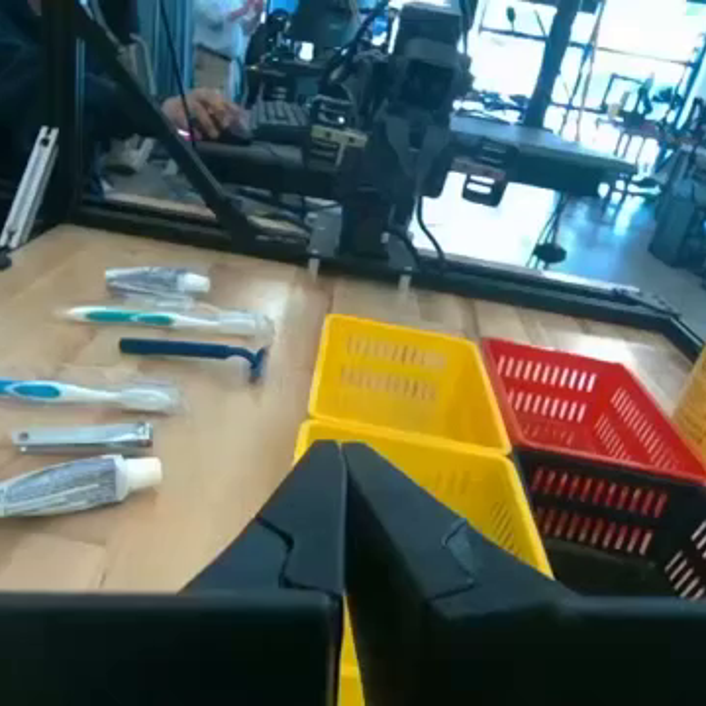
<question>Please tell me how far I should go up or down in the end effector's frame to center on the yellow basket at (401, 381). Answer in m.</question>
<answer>0.132 m down</answer>
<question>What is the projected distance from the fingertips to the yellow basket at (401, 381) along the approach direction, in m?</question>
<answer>0.353 m</answer>
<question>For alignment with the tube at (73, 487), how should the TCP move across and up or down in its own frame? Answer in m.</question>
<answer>0.122 m to the left, then 0.121 m down</answer>
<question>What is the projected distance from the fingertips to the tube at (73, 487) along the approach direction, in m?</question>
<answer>0.185 m</answer>
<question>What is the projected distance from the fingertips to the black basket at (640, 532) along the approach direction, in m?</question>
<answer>0.202 m</answer>
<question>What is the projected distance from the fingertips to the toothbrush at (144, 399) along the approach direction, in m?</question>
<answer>0.287 m</answer>
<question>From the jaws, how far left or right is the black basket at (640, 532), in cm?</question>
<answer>18.5 cm to the right</answer>
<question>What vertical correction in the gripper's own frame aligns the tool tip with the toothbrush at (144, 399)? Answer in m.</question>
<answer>0.118 m down</answer>
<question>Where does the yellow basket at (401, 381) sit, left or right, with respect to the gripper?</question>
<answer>right</answer>
